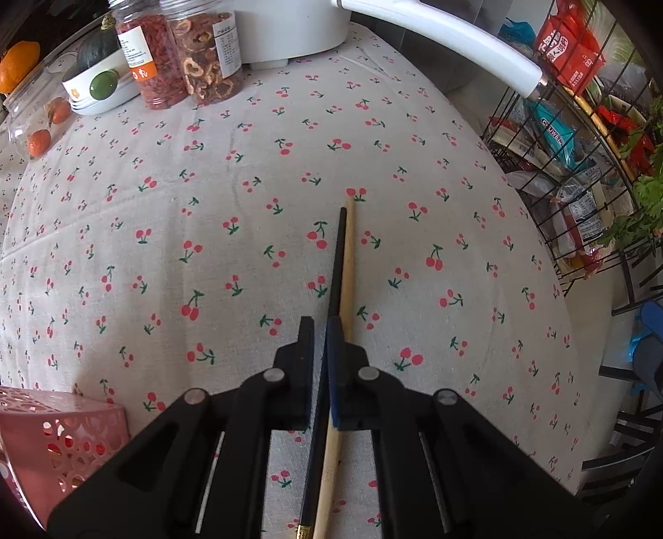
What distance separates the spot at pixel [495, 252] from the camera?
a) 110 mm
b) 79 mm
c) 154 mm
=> c)
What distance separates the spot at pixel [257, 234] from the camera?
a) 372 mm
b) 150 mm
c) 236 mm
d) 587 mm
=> b)
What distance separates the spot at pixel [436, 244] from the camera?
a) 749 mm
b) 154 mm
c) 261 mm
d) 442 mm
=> b)
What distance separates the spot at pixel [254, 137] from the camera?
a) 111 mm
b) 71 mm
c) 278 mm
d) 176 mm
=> d)
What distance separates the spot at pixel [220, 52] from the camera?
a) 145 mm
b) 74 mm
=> a)
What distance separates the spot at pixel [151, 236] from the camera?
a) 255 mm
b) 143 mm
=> b)
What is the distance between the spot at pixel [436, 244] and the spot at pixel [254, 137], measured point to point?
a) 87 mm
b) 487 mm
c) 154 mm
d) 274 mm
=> c)
